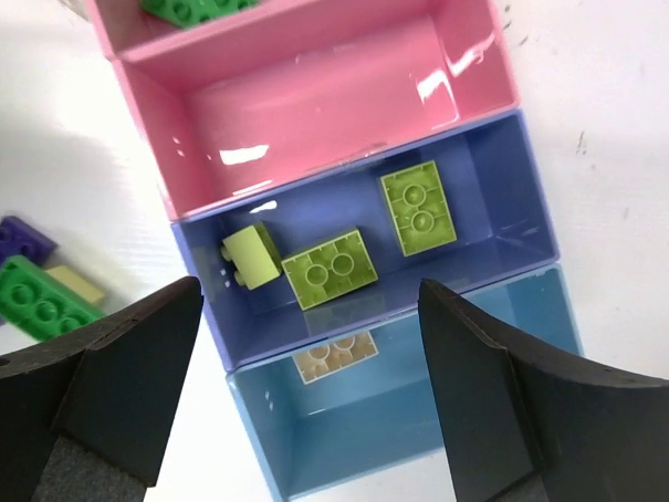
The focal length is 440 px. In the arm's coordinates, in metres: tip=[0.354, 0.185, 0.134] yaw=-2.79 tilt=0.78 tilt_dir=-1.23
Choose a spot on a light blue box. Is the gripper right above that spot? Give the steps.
Light blue box: at (404, 436)
Where the gripper would land: (313, 251)
Gap right in the image ≈ 0.050 m
Gap up in the image ≈ -0.097 m
Image right, in the arm's axes = (cos(yaw), sin(yaw)) = (cos(-2.79), sin(-2.79)) = (-0.939, -0.344)
Image up, in the arm's axes = (-sin(yaw), cos(yaw)) = (0.344, -0.939)
Move = gap right × image right + gap up × image up = 0.050 × (-0.939, -0.344) + (-0.097) × (0.344, -0.939) = (-0.080, 0.074) m
Goal = tip + move = (0.354, 0.185) + (-0.080, 0.074) = (0.274, 0.259) m
Distance to move = √((-0.080)² + 0.074²) = 0.109 m
Lined up (within 0.02 m)? 0.109 ≥ 0.02, so no
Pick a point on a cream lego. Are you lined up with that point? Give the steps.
Cream lego: at (335, 356)
Where the gripper would land: (313, 251)
Gap right in the image ≈ 0.013 m
Gap up in the image ≈ -0.062 m
Image right, in the arm's axes = (cos(yaw), sin(yaw)) = (cos(-2.79), sin(-2.79)) = (-0.939, -0.344)
Image up, in the arm's axes = (-sin(yaw), cos(yaw)) = (0.344, -0.939)
Move = gap right × image right + gap up × image up = 0.013 × (-0.939, -0.344) + (-0.062) × (0.344, -0.939) = (-0.034, 0.054) m
Goal = tip + move = (0.354, 0.185) + (-0.034, 0.054) = (0.320, 0.239) m
Distance to move = √((-0.034)² + 0.054²) = 0.064 m
Lined up (within 0.02 m)? 0.064 ≥ 0.02, so no
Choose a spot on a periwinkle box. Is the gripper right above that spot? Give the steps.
Periwinkle box: at (492, 209)
Where the gripper would land: (313, 251)
Gap right in the image ≈ 0.107 m
Gap up in the image ≈ 0.024 m
Image right, in the arm's axes = (cos(yaw), sin(yaw)) = (cos(-2.79), sin(-2.79)) = (-0.939, -0.344)
Image up, in the arm's axes = (-sin(yaw), cos(yaw)) = (0.344, -0.939)
Move = gap right × image right + gap up × image up = 0.107 × (-0.939, -0.344) + 0.024 × (0.344, -0.939) = (-0.092, -0.059) m
Goal = tip + move = (0.354, 0.185) + (-0.092, -0.059) = (0.262, 0.126) m
Distance to move = √((-0.092)² + (-0.059)²) = 0.109 m
Lined up (within 0.02 m)? 0.109 ≥ 0.02, so no
